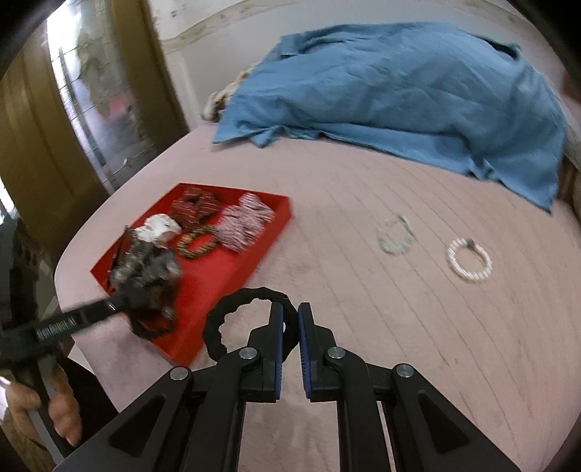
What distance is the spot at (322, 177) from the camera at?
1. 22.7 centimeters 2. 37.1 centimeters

2

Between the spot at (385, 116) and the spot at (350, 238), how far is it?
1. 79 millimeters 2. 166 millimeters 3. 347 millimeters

3

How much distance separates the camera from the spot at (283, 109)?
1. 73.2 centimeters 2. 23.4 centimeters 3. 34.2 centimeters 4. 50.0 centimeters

4

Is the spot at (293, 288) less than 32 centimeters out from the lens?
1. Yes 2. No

1

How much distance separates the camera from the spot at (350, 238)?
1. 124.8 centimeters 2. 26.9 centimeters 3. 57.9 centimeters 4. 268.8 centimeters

2

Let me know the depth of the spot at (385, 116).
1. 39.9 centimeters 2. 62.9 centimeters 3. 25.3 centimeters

1

